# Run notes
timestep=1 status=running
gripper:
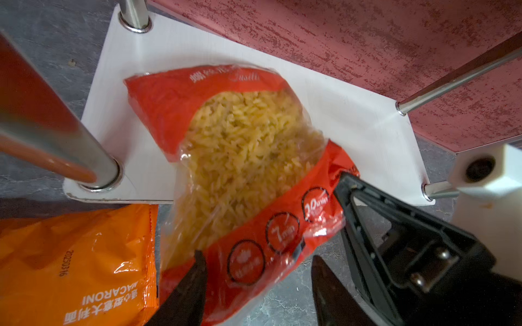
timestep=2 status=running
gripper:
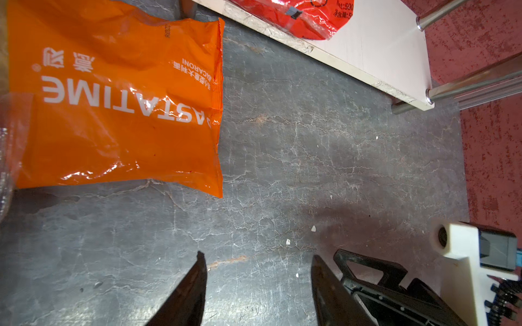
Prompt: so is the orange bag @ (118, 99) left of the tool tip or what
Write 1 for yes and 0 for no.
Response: 1

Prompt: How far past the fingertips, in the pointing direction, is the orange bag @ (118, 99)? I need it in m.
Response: 0.080

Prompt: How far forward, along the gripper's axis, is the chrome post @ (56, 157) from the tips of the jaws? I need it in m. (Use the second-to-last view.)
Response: 0.019

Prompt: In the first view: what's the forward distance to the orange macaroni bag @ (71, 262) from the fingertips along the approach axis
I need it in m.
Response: 0.031

